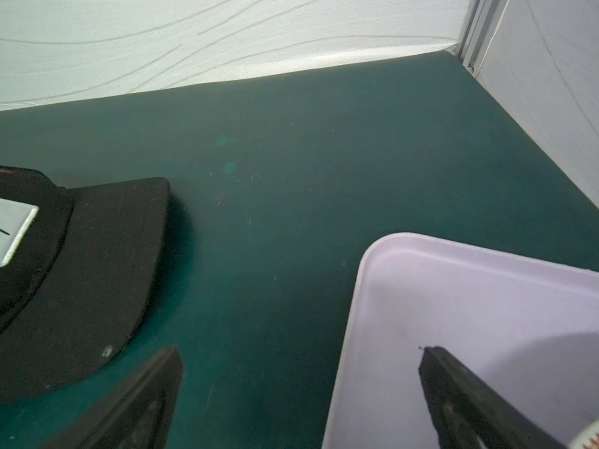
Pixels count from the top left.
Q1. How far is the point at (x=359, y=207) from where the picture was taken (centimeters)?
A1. 22.2 centimeters

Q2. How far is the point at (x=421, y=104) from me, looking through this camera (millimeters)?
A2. 306 millimeters

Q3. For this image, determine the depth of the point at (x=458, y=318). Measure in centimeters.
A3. 15.8 centimeters

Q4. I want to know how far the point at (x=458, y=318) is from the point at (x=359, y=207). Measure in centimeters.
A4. 10.4 centimeters

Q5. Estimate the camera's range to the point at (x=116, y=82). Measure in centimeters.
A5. 39.0 centimeters

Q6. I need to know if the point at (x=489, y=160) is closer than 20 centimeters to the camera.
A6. nope

